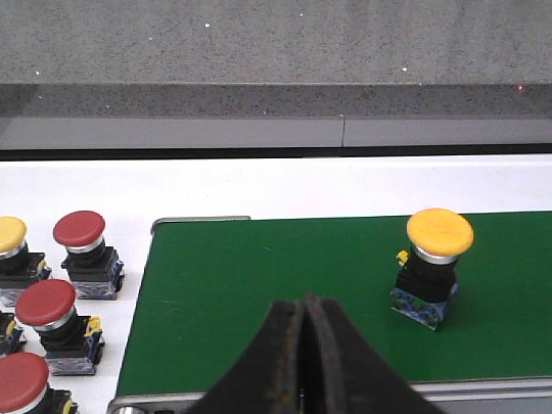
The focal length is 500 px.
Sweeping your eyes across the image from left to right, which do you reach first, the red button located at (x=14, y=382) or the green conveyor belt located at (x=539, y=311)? the red button
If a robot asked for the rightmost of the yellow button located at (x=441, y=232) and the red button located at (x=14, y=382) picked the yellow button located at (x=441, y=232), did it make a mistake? no
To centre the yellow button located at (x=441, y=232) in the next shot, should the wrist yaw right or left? right
